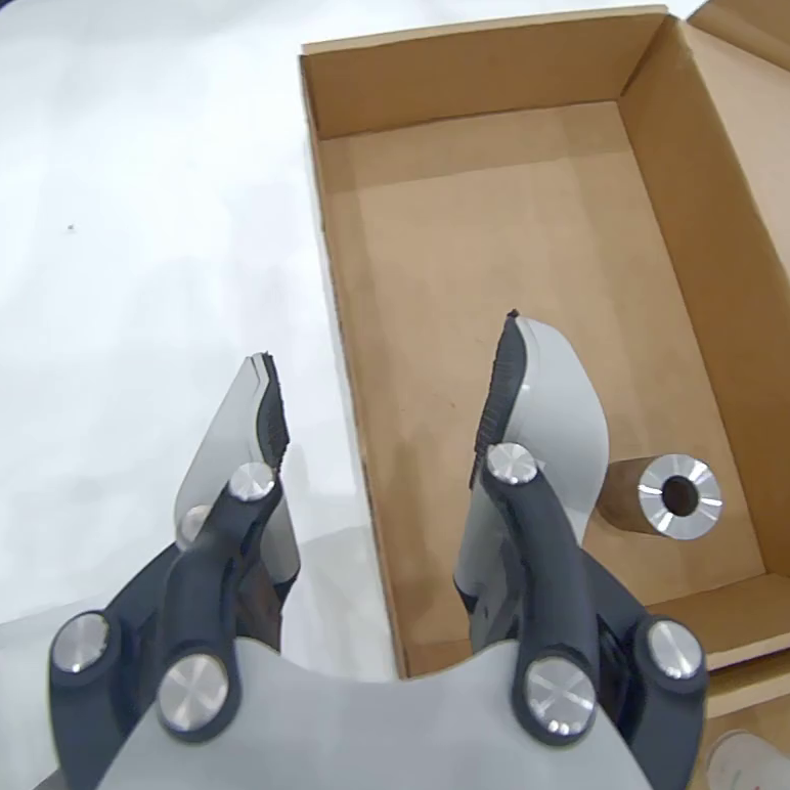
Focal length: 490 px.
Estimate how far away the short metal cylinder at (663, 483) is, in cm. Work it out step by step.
True size ≈ 3.6 cm
Opposite edges: (654, 533), (669, 454)
Apparent size = √((669 − 654)² + (533 − 454)²) = 80 px
Distance = focal length × true size / apparent size = 490 × 3.6 / 80 = 22.1 cm
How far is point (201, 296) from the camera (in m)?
0.290
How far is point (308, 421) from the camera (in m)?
0.274
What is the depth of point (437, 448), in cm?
26.8
